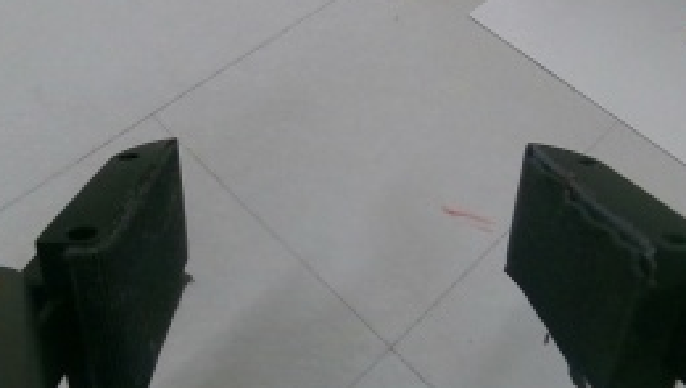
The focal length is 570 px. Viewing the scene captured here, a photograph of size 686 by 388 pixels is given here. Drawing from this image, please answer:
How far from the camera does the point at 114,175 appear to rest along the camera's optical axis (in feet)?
0.292

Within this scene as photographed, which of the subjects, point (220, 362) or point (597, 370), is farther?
point (220, 362)

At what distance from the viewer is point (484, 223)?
0.492 ft

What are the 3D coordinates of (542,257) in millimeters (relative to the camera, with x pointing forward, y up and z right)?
(98, -11, 33)

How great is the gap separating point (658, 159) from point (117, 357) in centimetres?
15.3

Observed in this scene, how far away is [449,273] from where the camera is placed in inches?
5.56

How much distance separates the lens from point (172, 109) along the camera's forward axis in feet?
0.533

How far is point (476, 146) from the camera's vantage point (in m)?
0.163

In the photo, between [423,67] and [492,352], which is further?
[423,67]

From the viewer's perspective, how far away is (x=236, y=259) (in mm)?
138

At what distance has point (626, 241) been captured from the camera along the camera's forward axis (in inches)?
3.05

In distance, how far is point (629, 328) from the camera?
0.077 meters

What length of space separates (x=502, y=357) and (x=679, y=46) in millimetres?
126

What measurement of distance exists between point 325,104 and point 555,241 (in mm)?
90

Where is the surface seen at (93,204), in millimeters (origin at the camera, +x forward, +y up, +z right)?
(80, -2, -35)

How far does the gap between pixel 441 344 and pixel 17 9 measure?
16.3cm

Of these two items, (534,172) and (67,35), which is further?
(67,35)

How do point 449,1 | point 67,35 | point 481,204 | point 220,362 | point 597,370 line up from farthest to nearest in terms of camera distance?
point 449,1, point 67,35, point 481,204, point 220,362, point 597,370

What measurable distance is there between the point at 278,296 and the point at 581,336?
0.070 meters

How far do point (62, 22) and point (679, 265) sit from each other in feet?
0.584

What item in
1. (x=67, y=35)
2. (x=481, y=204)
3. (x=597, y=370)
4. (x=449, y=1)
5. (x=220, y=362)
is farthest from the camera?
(x=449, y=1)

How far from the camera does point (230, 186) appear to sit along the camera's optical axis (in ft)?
0.491

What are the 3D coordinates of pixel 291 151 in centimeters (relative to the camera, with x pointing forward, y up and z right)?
(15.7, 1.1, -1.4)
